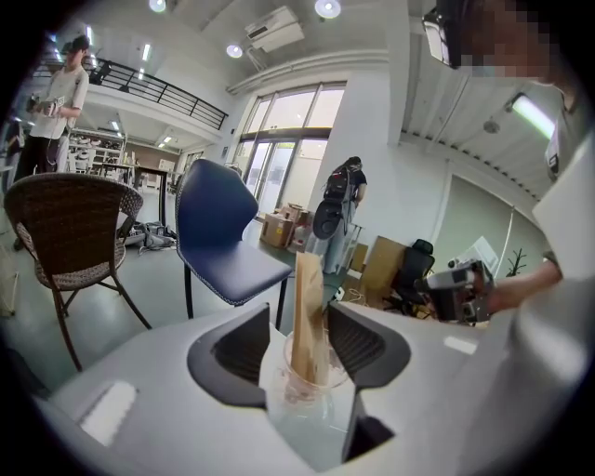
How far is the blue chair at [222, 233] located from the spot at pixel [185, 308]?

0.55 m

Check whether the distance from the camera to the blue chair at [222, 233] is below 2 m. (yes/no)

yes

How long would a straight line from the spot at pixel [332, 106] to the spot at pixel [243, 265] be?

4.17 m

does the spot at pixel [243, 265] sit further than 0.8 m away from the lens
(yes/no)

no

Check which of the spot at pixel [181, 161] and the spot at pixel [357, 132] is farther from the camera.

the spot at pixel [181, 161]

